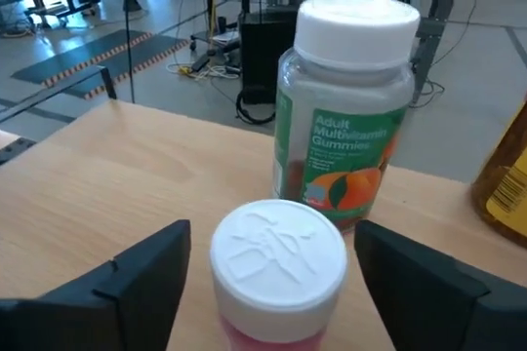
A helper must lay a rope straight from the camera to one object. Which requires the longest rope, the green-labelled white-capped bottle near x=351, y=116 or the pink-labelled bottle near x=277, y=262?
The green-labelled white-capped bottle.

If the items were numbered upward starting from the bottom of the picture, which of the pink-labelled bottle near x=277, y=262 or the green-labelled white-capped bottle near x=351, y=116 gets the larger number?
The green-labelled white-capped bottle.

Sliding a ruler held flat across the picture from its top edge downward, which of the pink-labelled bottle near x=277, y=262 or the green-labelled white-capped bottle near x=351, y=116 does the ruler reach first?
The green-labelled white-capped bottle.

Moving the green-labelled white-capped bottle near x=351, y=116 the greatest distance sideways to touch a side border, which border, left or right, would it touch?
Left.

